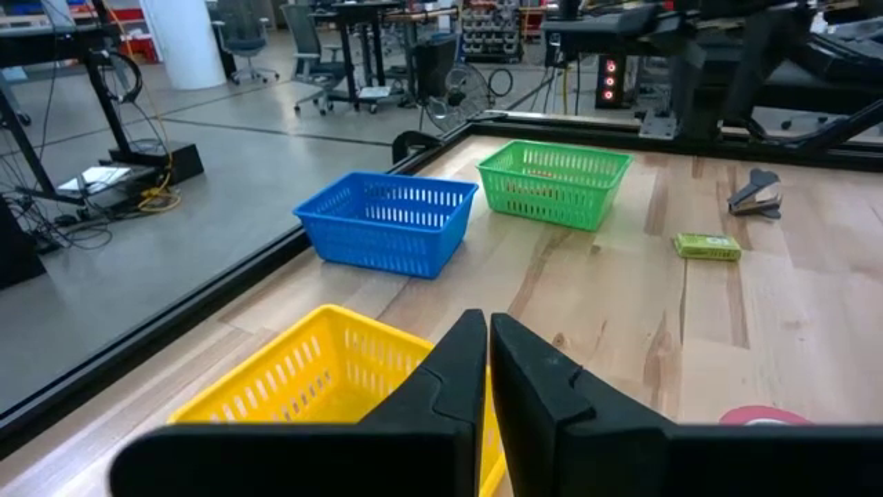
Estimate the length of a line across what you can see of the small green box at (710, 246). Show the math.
Physical size ≈ 6.4 cm
Edge pixels: (675, 245), (739, 248)
Apparent size = √((739 − 675)² + (248 − 245)²) = 64 px
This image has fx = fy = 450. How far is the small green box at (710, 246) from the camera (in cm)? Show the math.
Distance from the camera = focal length × physical size / apparent size = 450 × 6.4 / 64 = 45.0 cm
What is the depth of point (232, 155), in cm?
296.0
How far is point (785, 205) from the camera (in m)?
0.556
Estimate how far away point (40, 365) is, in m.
1.493
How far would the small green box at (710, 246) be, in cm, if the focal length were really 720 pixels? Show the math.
Distance from the camera = focal length × physical size / apparent size = 720 × 6.4 / 64 = 72.0 cm
